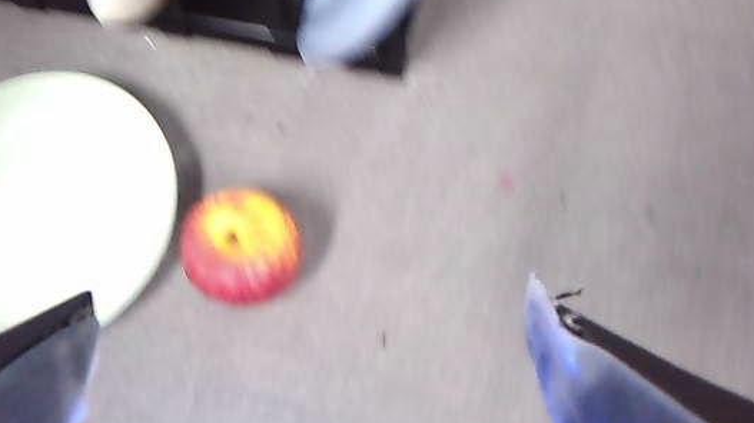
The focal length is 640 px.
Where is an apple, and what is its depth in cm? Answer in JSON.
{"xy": [242, 246], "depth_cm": 37.7}
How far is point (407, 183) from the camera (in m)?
0.434
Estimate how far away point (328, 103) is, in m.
0.461
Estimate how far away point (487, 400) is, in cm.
38.5
